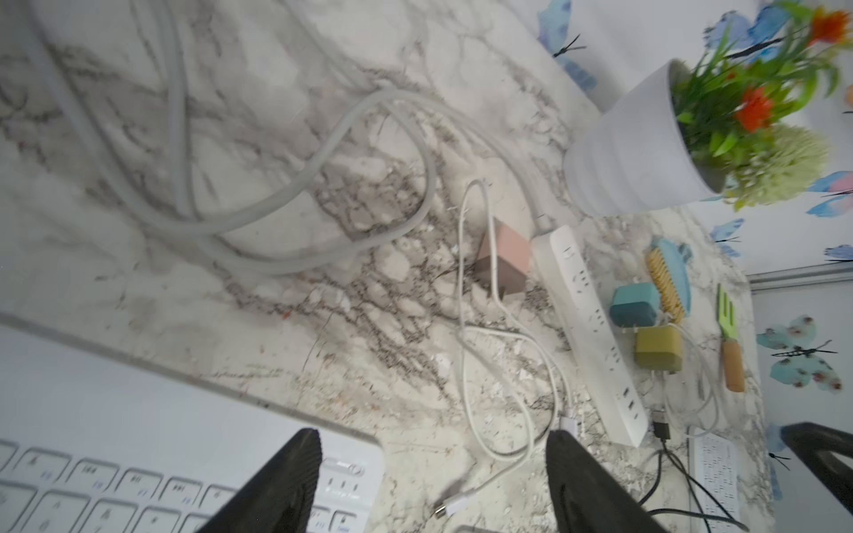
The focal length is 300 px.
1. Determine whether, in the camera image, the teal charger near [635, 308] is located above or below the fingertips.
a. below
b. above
b
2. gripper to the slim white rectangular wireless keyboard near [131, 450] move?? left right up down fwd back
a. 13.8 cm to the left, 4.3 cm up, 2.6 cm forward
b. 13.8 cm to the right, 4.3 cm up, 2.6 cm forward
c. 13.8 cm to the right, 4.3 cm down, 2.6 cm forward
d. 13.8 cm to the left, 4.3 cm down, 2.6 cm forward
d
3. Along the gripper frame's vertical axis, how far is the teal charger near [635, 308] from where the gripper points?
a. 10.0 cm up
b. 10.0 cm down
b
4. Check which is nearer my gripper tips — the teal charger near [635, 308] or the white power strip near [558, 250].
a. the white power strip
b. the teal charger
a
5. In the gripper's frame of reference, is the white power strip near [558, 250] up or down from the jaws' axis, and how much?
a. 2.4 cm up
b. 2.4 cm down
b
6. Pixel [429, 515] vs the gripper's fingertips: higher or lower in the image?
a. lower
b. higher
a
